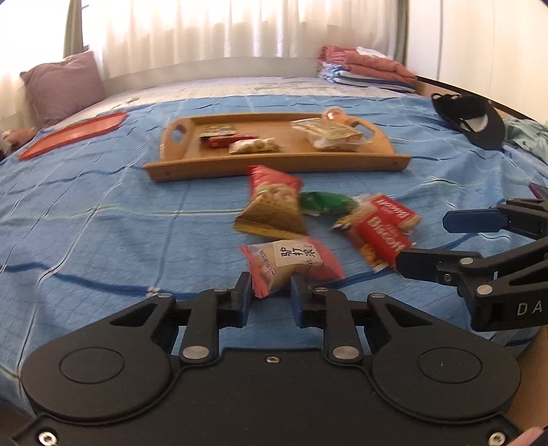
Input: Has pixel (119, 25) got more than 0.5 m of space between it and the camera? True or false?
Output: True
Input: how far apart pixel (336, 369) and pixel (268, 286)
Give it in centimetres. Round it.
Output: The distance is about 10 cm.
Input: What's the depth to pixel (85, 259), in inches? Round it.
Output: 7 in from the camera.
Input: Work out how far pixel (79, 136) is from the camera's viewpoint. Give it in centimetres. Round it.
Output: It's 54 cm away.
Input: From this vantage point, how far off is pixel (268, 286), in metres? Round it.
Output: Close to 0.15 m.
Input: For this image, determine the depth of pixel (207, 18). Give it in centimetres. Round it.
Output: Close to 124 cm.
